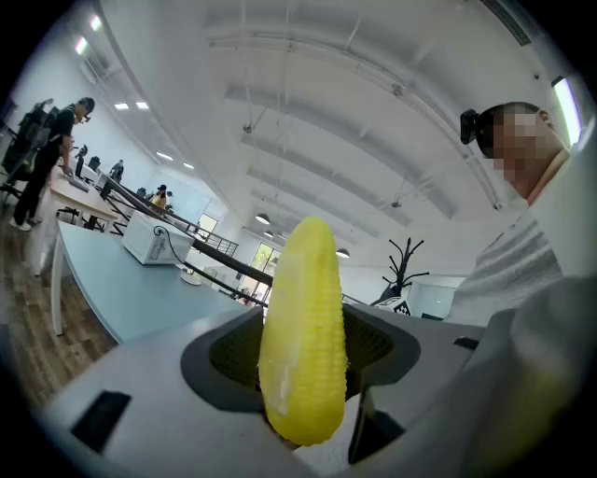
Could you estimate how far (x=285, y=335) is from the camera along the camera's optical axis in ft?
0.249

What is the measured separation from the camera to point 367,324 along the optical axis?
0.207 feet

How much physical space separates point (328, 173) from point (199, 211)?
5318 millimetres

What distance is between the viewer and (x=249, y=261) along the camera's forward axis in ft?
23.506

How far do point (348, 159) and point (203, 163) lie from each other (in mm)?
3313

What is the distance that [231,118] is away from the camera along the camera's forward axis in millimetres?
2448

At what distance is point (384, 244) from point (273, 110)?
17.654 feet

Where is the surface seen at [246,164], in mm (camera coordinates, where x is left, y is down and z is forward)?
(1823, -2458, 4362)

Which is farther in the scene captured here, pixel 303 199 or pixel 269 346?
pixel 303 199

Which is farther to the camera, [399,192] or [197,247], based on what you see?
[399,192]

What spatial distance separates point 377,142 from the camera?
6.811ft

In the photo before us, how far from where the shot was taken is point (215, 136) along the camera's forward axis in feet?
8.172

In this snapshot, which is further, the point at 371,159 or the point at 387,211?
the point at 387,211

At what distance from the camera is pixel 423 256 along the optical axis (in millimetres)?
3597

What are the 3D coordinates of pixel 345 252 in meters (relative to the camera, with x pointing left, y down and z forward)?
(-1.575, 0.556, 4.723)

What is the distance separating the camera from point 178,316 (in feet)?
1.432

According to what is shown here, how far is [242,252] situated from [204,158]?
5.317 meters

